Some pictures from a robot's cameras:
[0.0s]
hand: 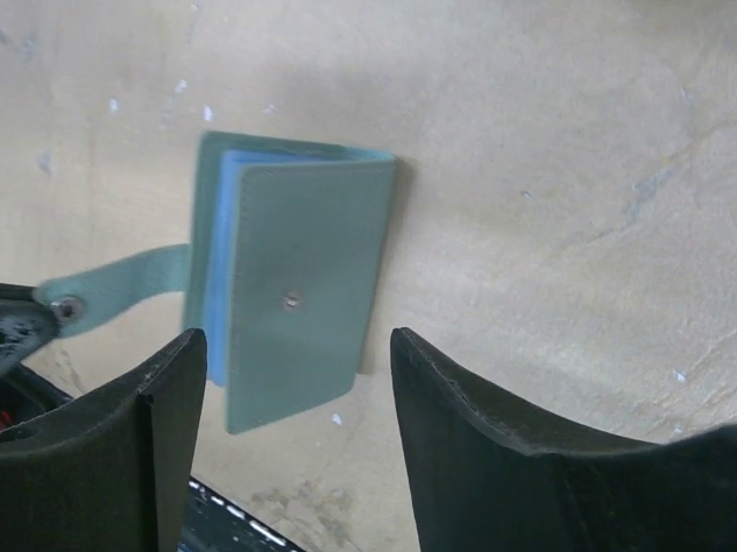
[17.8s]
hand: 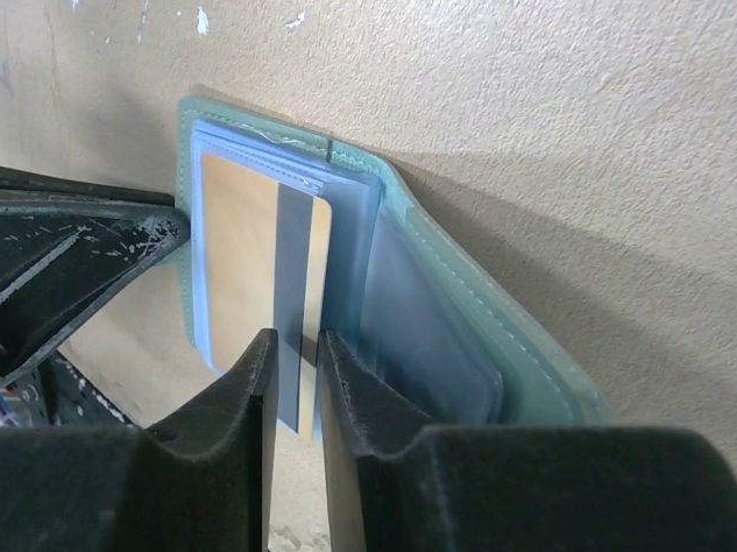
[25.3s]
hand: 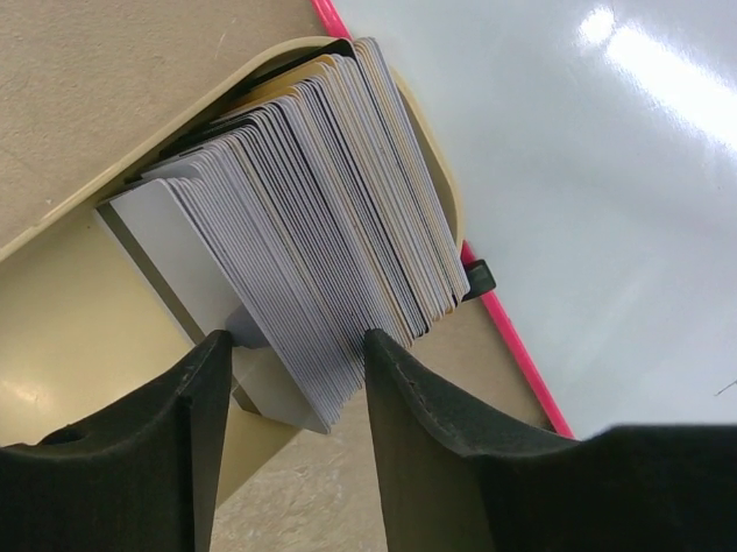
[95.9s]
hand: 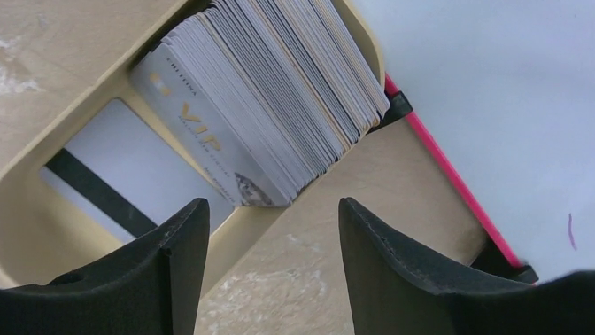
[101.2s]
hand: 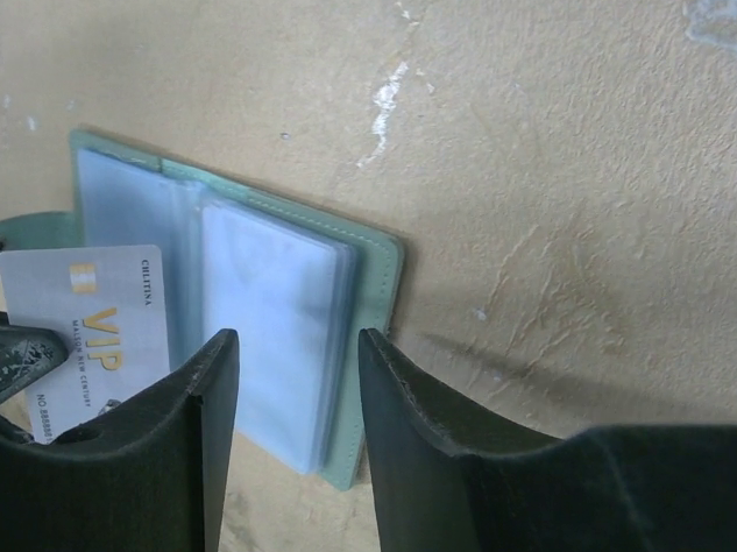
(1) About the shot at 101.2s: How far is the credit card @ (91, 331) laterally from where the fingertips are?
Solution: Should be 7.6 centimetres to the left.
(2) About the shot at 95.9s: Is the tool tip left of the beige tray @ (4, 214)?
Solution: no
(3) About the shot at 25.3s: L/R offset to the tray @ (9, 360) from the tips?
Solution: Just about 9.3 centimetres to the left.
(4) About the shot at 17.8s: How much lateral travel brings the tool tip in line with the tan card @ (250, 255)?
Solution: 1.5 centimetres to the left, approximately.
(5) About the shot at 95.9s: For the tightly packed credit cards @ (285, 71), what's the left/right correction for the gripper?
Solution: It comes to 0.5 centimetres to the right.
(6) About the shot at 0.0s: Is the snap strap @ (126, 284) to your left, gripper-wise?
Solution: yes
